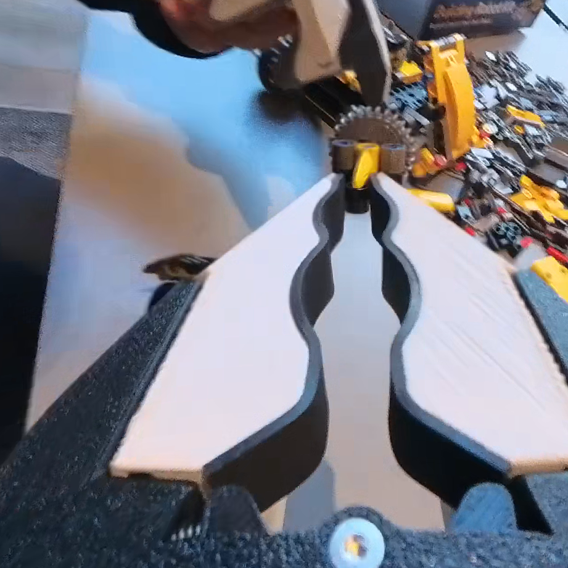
- the surface at 355,538 distance to camera: 5.6 centimetres
- camera depth of the surface at 87,253: 24.9 centimetres
- 3D distance between the surface at 273,303 and the surface at 297,77: 18.4 centimetres
- camera-to-surface at 273,303 distance: 9.1 centimetres
- sensor-to-surface at 93,477 distance: 7.0 centimetres
